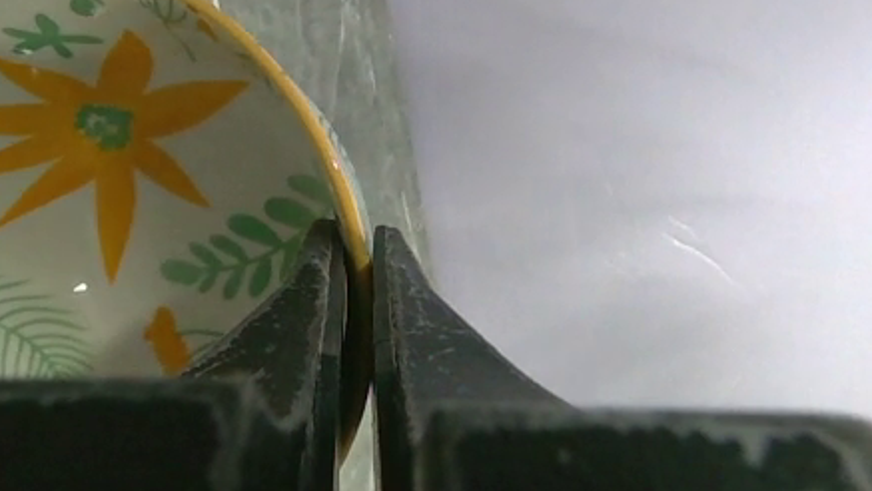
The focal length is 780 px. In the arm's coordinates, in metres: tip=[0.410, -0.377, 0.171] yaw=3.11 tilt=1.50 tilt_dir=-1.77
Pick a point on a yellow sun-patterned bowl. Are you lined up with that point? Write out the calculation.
Yellow sun-patterned bowl: at (108, 168)
Spot straight below the gripper: (138, 287)
Error right in the image ≈ -0.012 m
Error up in the image ≈ 0.025 m
Image right, in the arm's axes = (cos(yaw), sin(yaw)) = (cos(3.11), sin(3.11)) = (-1.000, 0.032)
Image up, in the arm's axes = (-sin(yaw), cos(yaw)) = (-0.032, -1.000)
Move = error right * image right + error up * image up = -0.012 * (-1.000, 0.032) + 0.025 * (-0.032, -1.000) = (0.011, -0.025) m
New position = tip + move = (0.410, -0.377) + (0.011, -0.025) = (0.421, -0.402) m
Distance to move = sqrt(0.011^2 + (-0.025)^2) = 0.027 m
Lined up (within 0.02 m)? 0.027 >= 0.02, so no
